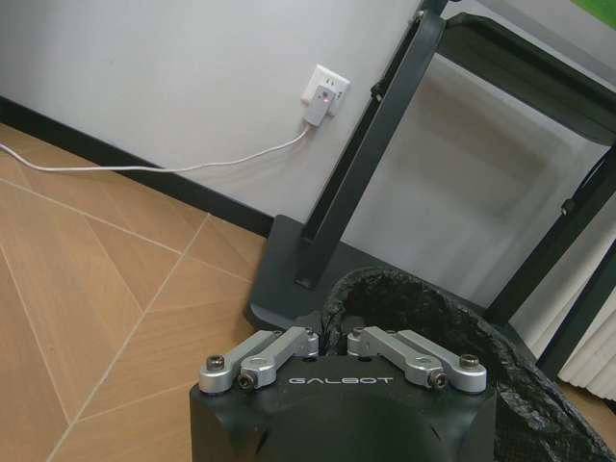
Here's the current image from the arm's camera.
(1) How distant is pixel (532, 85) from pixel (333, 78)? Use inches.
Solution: Roughly 16 inches.
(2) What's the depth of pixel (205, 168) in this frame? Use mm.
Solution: Roughly 934 millimetres.
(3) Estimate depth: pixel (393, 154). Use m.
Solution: Roughly 0.92 metres.
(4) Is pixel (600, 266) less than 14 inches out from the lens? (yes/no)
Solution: No.
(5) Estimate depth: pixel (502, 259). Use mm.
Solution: Roughly 1038 millimetres.
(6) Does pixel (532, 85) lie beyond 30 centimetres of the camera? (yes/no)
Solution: Yes.
